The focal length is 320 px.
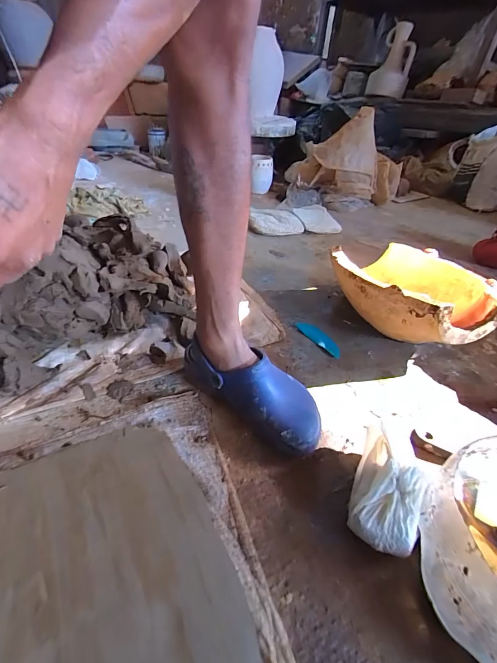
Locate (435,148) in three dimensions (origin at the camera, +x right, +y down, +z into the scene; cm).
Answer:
(106.4, -103.9, 183.4)

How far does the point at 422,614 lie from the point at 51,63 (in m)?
0.57

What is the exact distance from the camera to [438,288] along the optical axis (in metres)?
0.77

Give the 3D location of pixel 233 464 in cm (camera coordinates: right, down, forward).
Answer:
(-2.2, 19.0, 46.3)

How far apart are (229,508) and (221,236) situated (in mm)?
349

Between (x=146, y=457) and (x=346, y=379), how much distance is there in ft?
1.23

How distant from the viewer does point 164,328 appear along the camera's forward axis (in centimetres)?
67.1

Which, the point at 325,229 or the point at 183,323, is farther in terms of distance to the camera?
the point at 325,229

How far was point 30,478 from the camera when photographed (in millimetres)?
367

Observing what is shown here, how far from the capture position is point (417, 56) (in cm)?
202.0

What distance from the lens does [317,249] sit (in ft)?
3.45

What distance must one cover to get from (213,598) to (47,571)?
161mm

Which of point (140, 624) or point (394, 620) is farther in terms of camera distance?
point (394, 620)

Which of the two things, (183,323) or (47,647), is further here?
(183,323)

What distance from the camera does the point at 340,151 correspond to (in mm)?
1278

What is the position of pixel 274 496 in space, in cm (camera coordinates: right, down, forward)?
(3.5, 22.1, 43.2)

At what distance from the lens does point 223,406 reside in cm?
52.7

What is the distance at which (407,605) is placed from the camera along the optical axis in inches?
13.72

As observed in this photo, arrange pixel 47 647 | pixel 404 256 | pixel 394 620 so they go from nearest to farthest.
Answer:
pixel 47 647 → pixel 394 620 → pixel 404 256

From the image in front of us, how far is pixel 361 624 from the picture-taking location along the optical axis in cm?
33.5

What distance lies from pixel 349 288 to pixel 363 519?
1.418 ft

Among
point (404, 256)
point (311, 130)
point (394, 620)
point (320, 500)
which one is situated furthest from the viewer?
point (311, 130)

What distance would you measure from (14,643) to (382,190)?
1.68m
